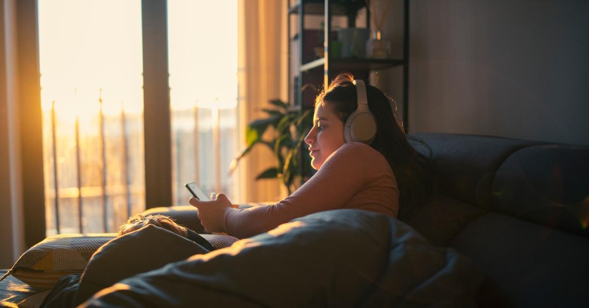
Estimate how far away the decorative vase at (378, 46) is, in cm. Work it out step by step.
Edge pixels: (378, 30), (378, 59)
Actual size ~ 12.2 cm
Apparent size = 59 - 30 = 29 px
Focal length ~ 480 px
Distance from the camera = focal length * actual size / apparent size = 480 * 12.2 / 29 = 201.9 cm
